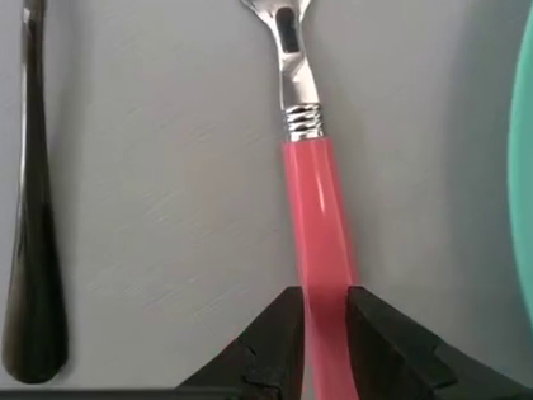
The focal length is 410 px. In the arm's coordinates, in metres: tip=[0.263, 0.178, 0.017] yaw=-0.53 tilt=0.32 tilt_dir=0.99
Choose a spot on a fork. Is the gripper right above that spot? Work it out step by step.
Fork: pixel (315, 217)
Spot straight below the gripper: (325, 300)
Error right in the image ~ -0.003 m
Error up in the image ~ 0.024 m
Image right, in the arm's axes = (cos(yaw), sin(yaw)) = (cos(-0.53), sin(-0.53)) = (0.863, -0.506)
Image up, in the arm's axes = (-sin(yaw), cos(yaw)) = (0.506, 0.863)
Move = error right * image right + error up * image up = -0.003 * (0.863, -0.506) + 0.024 * (0.506, 0.863) = (0.010, 0.022) m
Target = tip + move = (0.263, 0.178) + (0.010, 0.022) = (0.273, 0.200) m
Distance to move = sqrt(0.010**2 + 0.022**2) = 0.024 m
Lined up (within 0.02 m)? 0.024 >= 0.02, so no
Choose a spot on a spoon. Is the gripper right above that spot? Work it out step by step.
Spoon: pixel (33, 202)
Spot straight below the gripper: (325, 300)
Error right in the image ~ -0.085 m
Error up in the image ~ 0.029 m
Image right, in the arm's axes = (cos(yaw), sin(yaw)) = (cos(-0.53), sin(-0.53)) = (0.863, -0.506)
Image up, in the arm's axes = (-sin(yaw), cos(yaw)) = (0.506, 0.863)
Move = error right * image right + error up * image up = -0.085 * (0.863, -0.506) + 0.029 * (0.506, 0.863) = (-0.059, 0.068) m
Target = tip + move = (0.263, 0.178) + (-0.059, 0.068) = (0.204, 0.246) m
Distance to move = sqrt((-0.059)**2 + 0.068**2) = 0.090 m
Lined up (within 0.02 m)? 0.090 >= 0.02, so no
